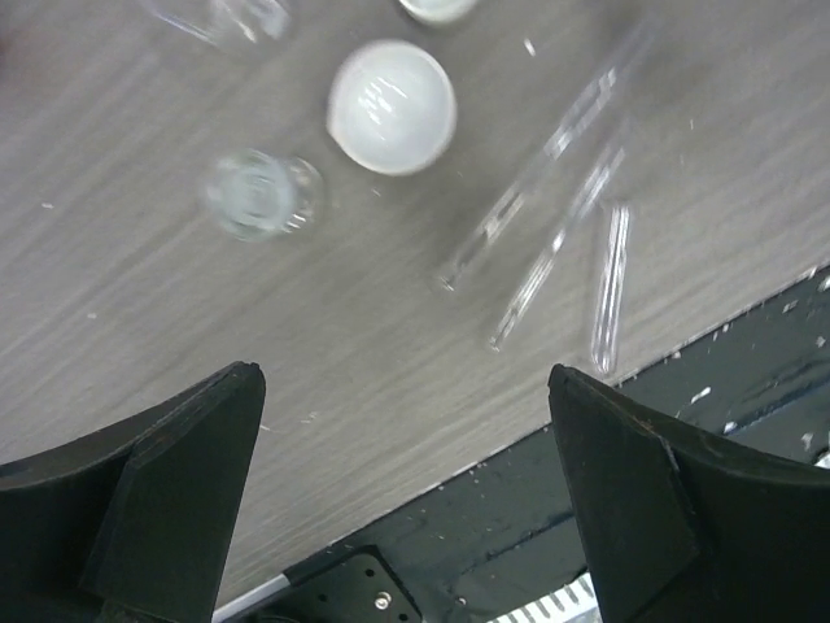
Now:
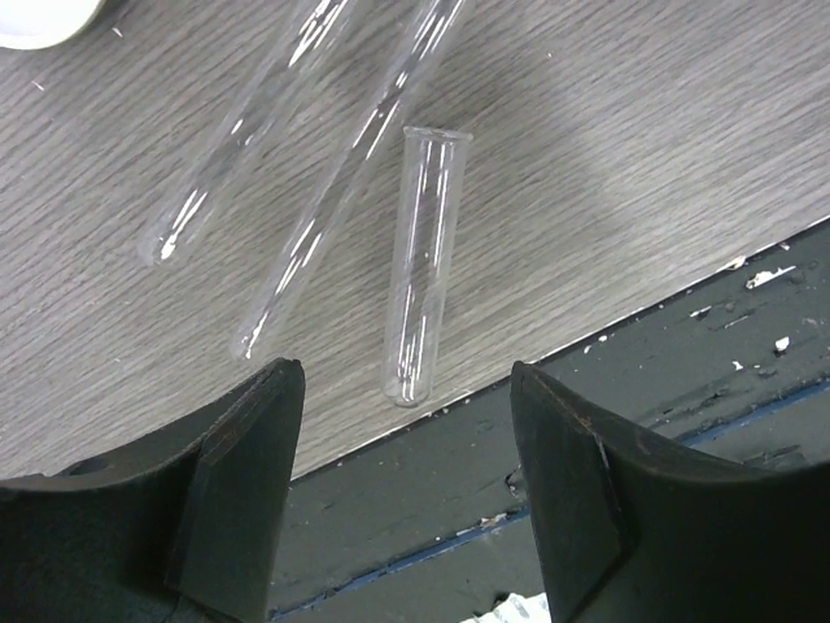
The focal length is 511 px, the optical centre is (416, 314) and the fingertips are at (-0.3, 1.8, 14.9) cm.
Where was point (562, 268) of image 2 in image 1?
[696, 281]
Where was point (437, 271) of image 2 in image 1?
[620, 287]
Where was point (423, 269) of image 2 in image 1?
[611, 286]
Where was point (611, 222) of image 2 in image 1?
[725, 252]
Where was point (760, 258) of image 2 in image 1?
[826, 271]
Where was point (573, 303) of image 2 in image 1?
[705, 305]
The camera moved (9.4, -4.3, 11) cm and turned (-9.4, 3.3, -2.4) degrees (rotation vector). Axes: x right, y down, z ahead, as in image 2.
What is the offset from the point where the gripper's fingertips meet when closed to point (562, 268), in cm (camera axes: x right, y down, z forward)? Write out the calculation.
Same point in image 1: (696, 281)
Lens distortion: small
With the camera's turn undone = (696, 281) rotated by (9.4, -3.3, 2.4) degrees = (667, 209)
Parallax in x = 667 - 562 = 105 px
Pixels from centre = 667 - 416 = 251 px
Depth = (focal length * move right - pixels from centre * move ahead) / parallax = (511 * 9.4 - 251 * 11) / 105 = (4803.4 - 2761) / 105 = 2042.4 / 105 = 19.5 cm
Right of the camera = (x - centre x) * depth / focal length = (562 - 416) * 19.5 / 511 = 5.6 cm
Down from the camera = (y - centre y) * depth / focal length = (268 - 314) * 19.5 / 511 = -1.8 cm
From the fingertips = (right, down, depth) - fingertips = (5.6, -1.8, 19.5) - (-0.3, 1.8, 14.9) = (5.9, -3.6, 4.6) cm
If I closed now, would that point be between the fingertips? no
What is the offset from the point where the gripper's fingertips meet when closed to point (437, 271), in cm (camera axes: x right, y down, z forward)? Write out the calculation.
Same point in image 1: (620, 287)
Lens distortion: small
With the camera's turn undone = (620, 287) rotated by (9.4, -3.3, 2.4) degrees = (593, 211)
Parallax in x = 593 - 437 = 156 px
Pixels from centre = 593 - 416 = 177 px
Depth = (focal length * move right - pixels from centre * move ahead) / parallax = (511 * 9.4 - 177 * 11) / 156 = (4803.4 - 1947) / 156 = 2856.4 / 156 = 18.3 cm
Right of the camera = (x - centre x) * depth / focal length = (437 - 416) * 18.3 / 511 = 0.8 cm
Down from the camera = (y - centre y) * depth / focal length = (271 - 314) * 18.3 / 511 = -1.5 cm
From the fingertips = (right, down, depth) - fingertips = (0.8, -1.5, 18.3) - (-0.3, 1.8, 14.9) = (1.1, -3.3, 3.4) cm
If I closed now, would that point be between the fingertips? no
